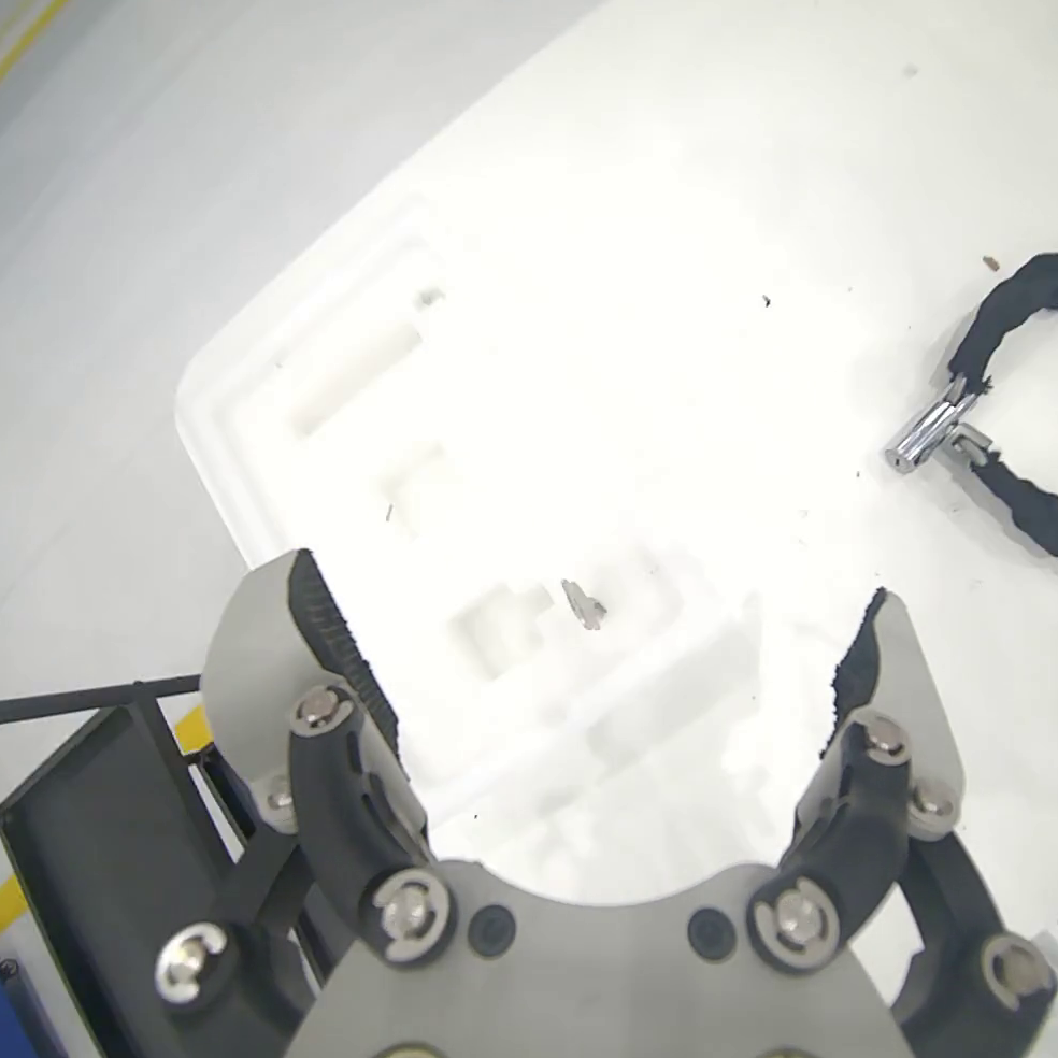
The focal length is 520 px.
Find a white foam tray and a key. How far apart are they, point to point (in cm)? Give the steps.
White foam tray: at (376, 422), depth ≈ 29.3 cm
Key: at (587, 603), depth ≈ 25.7 cm
Offset across the image ≈ 15.9 cm
Depth offset = 29.3 − 25.7 = 3.6 cm
Total distance = √(offset across the image² + depth offset²) = √(15.9² + 3.6²) = 16.3 cm
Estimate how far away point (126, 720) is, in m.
0.61
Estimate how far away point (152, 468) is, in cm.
111.9
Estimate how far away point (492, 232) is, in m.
0.32
